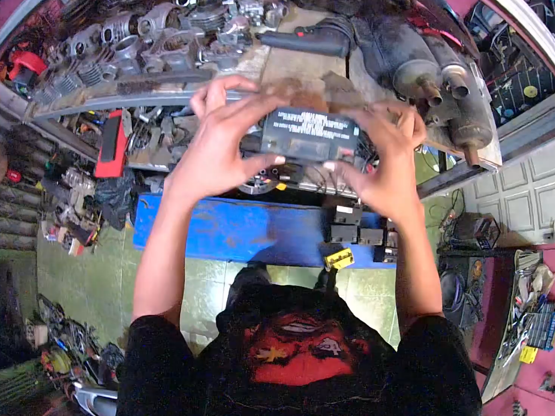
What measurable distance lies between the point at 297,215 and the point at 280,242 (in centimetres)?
13.6

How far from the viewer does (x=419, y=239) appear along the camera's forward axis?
269 mm

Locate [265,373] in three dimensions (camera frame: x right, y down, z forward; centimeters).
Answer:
(-1.7, 22.1, 25.2)

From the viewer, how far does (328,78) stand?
430 mm

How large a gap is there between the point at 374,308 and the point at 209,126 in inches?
61.48

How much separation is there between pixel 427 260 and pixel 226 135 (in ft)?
1.038

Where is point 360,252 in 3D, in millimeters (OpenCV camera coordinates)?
(348, 189, 924)

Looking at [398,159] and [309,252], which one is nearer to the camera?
[398,159]

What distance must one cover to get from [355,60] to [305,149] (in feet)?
1.228

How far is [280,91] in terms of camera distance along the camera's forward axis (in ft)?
1.386

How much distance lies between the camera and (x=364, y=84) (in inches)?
17.23

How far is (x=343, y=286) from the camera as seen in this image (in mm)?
1454

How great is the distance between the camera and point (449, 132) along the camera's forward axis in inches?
16.26

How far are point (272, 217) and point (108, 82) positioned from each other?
801 mm

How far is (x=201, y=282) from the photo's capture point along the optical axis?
137.6cm

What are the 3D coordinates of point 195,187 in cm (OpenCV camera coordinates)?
(-9.4, -2.4, 25.4)

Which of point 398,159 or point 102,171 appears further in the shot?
point 102,171

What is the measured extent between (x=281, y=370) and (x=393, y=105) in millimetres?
373

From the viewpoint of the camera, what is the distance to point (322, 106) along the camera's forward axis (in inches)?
16.31

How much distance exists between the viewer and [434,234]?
1526mm
